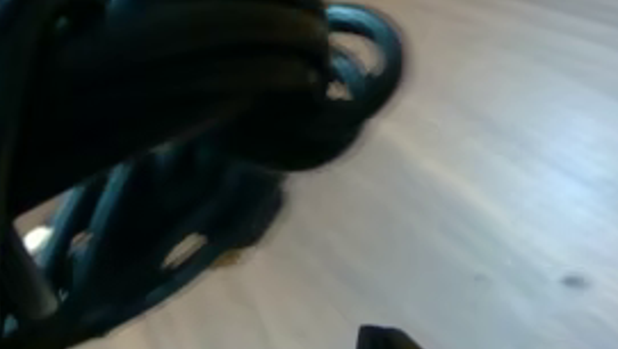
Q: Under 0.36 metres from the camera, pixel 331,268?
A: No.
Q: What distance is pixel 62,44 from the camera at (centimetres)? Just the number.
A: 8.2
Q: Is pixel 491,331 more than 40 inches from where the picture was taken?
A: No.
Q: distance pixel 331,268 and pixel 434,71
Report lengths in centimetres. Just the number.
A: 15.6
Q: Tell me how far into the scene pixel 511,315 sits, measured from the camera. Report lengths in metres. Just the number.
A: 0.419
